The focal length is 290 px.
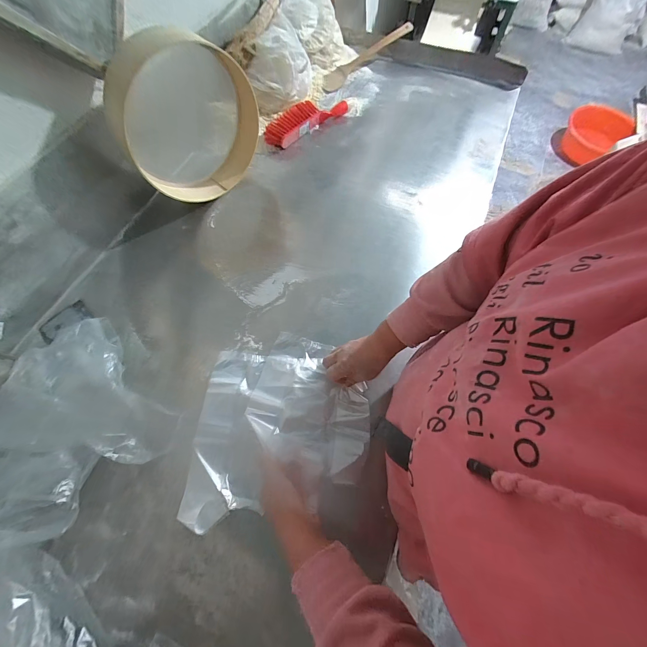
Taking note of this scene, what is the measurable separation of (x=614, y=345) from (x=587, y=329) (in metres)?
0.025

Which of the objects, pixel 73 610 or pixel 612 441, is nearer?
pixel 612 441

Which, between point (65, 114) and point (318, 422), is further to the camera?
point (65, 114)

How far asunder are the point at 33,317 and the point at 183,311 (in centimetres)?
29.8

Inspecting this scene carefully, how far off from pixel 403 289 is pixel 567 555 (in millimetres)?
520

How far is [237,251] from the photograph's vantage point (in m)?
0.674

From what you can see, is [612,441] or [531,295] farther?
[531,295]

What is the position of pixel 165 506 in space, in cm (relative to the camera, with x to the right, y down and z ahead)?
(-25.1, 29.1, 45.9)

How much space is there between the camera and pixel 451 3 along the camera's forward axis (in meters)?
1.775

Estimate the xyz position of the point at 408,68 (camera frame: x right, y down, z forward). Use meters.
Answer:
(0.301, -0.904, 1.028)

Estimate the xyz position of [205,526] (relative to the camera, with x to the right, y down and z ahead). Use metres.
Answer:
(-0.180, 0.311, 0.444)

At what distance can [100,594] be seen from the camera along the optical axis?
1.390 ft

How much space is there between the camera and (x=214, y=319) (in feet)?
2.006

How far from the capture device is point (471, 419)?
0.206 metres

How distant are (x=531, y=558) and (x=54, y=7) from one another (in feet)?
2.680

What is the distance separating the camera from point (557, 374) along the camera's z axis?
17.3 centimetres

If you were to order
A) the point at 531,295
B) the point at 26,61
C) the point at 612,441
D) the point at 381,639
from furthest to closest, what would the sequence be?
1. the point at 26,61
2. the point at 381,639
3. the point at 531,295
4. the point at 612,441

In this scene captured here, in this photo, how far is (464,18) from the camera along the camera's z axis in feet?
5.938

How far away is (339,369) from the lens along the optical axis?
0.478 metres

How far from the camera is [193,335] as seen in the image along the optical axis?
0.594 m

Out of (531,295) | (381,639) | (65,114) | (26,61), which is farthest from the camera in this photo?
(65,114)

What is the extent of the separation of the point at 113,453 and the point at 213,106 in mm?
860

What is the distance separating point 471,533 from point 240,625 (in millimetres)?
429
